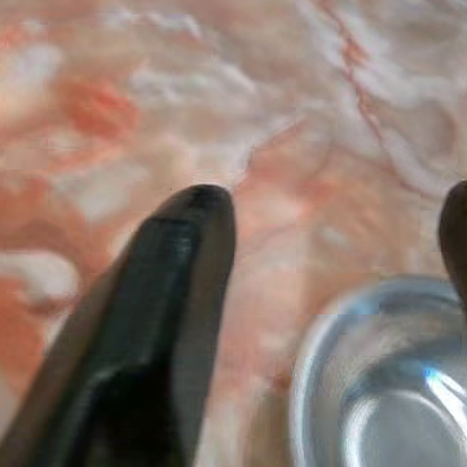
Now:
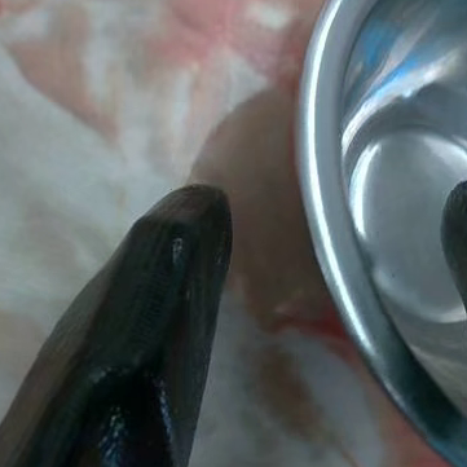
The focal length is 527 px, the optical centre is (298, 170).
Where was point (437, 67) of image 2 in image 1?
[383, 347]
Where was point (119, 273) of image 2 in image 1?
on the gripper
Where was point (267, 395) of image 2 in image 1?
out of view
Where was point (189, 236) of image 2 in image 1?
on the gripper
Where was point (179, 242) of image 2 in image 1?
on the gripper
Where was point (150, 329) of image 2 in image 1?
on the gripper
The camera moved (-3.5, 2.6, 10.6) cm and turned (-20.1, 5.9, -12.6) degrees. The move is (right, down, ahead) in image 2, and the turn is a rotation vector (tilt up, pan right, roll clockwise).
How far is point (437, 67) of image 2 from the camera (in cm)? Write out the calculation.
Same point in image 1: (383, 347)
Lens distortion: small
With the camera's turn undone = (383, 347) rotated by (20.1, -5.9, 12.6) degrees = (306, 164)
Disparity in x = 306 - 437 = -131 px
Pixels from centre = 306 - 298 = 8 px
Depth = (focal length * move right - pixels from centre * move ahead) / disparity = (527 * (-3.5) - 8 * 10.6) / (-131) = (-1844.5 - 84.8) / (-131) = -1929.3 / (-131) = 14.7 cm
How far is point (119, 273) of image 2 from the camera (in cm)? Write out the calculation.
Same point in image 1: it moves with the camera, so can't triangulate
Depth ≈ 7.2 cm
